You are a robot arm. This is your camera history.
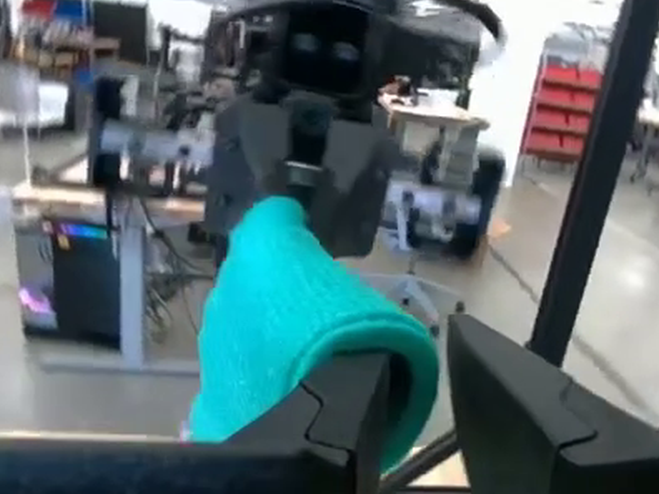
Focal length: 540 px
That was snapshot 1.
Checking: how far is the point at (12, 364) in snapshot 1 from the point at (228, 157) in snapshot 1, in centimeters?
246 centimeters
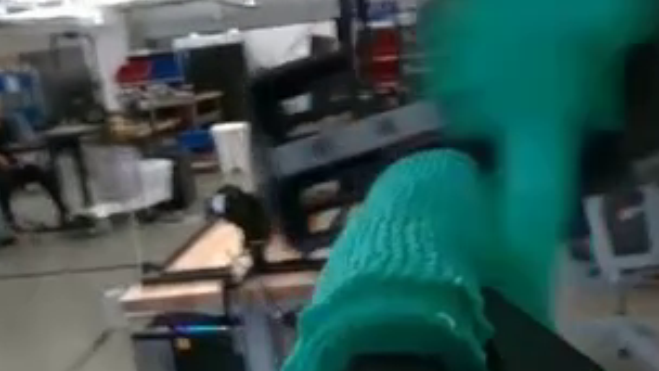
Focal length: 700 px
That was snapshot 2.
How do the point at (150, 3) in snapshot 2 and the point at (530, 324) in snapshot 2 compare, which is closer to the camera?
the point at (530, 324) in snapshot 2
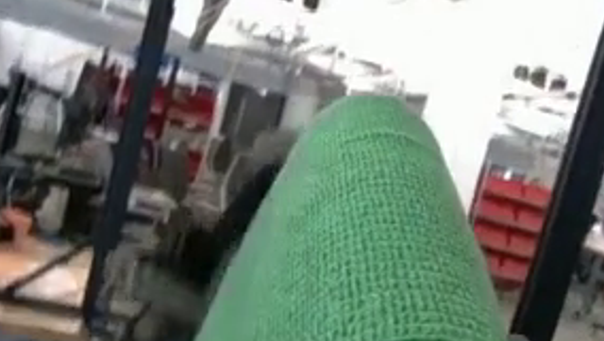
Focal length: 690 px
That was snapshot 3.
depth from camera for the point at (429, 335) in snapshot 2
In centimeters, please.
8 centimeters
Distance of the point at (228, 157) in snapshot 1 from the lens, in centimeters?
22 centimeters
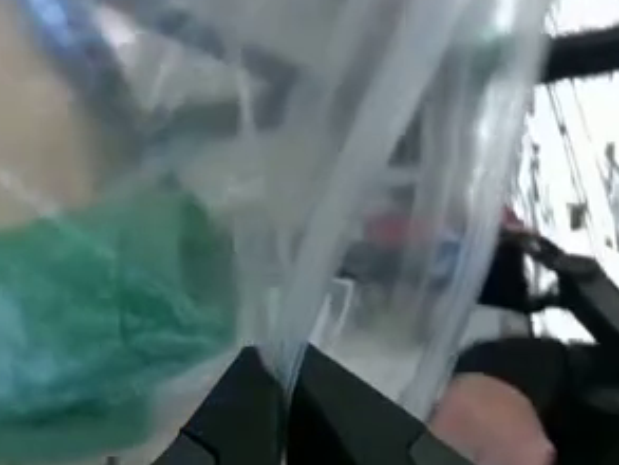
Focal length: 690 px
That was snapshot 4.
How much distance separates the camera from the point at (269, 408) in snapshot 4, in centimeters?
8 centimeters
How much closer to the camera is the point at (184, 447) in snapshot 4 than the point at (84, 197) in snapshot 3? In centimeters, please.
306 centimeters
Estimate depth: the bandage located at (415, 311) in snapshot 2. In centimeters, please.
8 centimeters
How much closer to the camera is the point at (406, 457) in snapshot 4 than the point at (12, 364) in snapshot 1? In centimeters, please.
220 centimeters
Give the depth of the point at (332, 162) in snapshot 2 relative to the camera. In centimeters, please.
21 centimeters
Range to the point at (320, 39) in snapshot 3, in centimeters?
464 centimeters
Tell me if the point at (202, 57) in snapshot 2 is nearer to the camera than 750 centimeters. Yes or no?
yes
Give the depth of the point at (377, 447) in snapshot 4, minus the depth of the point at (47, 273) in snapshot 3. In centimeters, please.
-219 centimeters
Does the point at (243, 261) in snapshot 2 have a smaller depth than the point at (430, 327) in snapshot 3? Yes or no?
no
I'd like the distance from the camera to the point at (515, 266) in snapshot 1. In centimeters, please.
392 centimeters
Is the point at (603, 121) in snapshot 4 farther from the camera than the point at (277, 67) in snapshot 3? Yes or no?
no
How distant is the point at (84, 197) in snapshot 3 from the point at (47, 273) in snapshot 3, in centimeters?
90 centimeters
